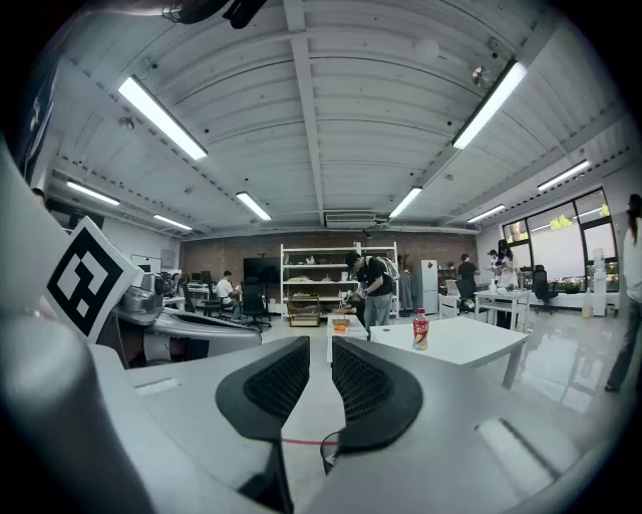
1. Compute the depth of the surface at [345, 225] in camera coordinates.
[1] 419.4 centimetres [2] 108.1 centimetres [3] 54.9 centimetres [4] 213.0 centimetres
1
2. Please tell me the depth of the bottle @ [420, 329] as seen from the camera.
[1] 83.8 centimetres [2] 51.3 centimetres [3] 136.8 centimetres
2
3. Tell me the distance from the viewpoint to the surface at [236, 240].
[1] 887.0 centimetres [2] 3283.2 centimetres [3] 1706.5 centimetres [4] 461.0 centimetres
4
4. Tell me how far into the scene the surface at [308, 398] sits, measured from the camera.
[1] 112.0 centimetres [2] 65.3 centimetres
1
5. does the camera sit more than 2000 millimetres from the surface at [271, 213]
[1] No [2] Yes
2
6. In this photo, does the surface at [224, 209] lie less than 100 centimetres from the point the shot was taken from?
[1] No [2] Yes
1
